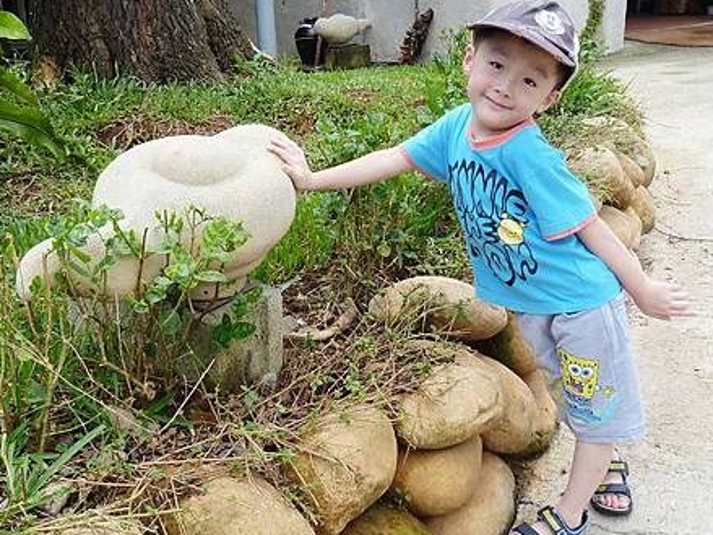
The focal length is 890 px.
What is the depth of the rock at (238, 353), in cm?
200.4
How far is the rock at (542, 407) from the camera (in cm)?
263.7
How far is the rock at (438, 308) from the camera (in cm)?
239.8
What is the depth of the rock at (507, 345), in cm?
259.8
